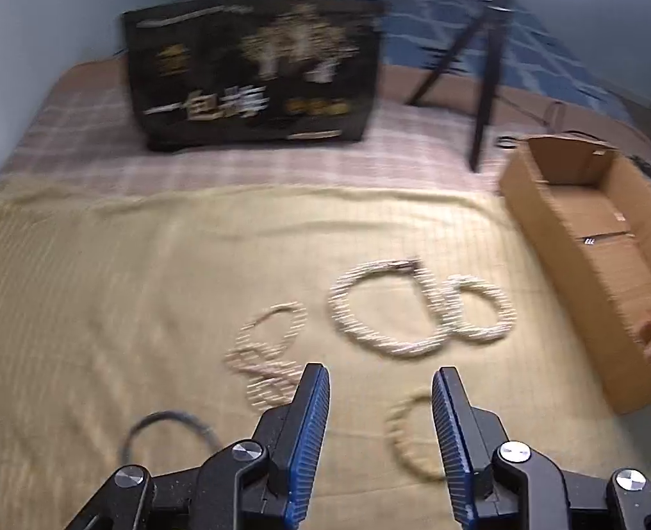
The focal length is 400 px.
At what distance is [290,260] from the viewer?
29.7 centimetres

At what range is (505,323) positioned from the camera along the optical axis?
27.4 cm

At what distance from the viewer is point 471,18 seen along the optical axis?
2.576 ft

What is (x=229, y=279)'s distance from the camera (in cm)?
28.2

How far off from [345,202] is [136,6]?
647mm

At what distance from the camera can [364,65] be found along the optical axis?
12.89 inches

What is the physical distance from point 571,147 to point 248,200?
12.82 inches

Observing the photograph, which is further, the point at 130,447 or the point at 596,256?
the point at 596,256

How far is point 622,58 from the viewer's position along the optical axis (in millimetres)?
1356

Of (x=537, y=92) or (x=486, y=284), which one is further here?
(x=537, y=92)

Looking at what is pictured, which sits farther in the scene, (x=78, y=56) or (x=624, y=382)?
(x=78, y=56)

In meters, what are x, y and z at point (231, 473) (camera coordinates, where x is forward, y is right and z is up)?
(0.067, -0.019, -0.039)

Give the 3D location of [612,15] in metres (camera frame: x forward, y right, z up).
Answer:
(1.185, 1.267, 1.189)

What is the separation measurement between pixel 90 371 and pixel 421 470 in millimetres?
226

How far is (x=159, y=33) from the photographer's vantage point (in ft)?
0.91

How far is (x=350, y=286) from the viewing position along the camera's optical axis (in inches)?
11.37

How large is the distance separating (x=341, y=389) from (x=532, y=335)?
0.15m

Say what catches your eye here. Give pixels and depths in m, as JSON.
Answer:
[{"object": "yellow bedspread", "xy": [56, 321], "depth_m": 0.245}]
